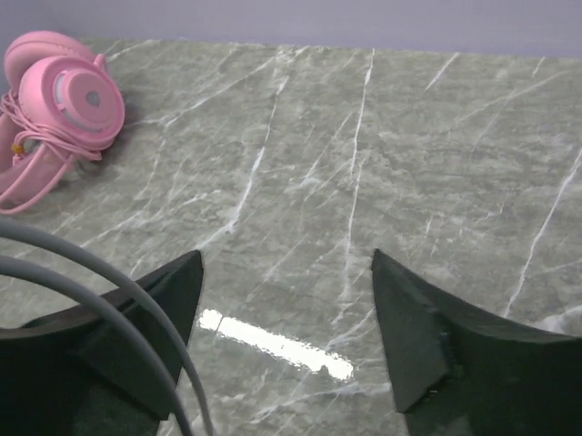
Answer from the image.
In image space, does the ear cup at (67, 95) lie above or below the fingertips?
The ear cup at (67, 95) appears above the fingertips in the shot.
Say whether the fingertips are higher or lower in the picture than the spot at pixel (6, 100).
The fingertips are lower in the picture.
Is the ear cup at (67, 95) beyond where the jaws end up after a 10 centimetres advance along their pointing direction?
Yes
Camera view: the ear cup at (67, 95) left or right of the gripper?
Pretty sure it's left.
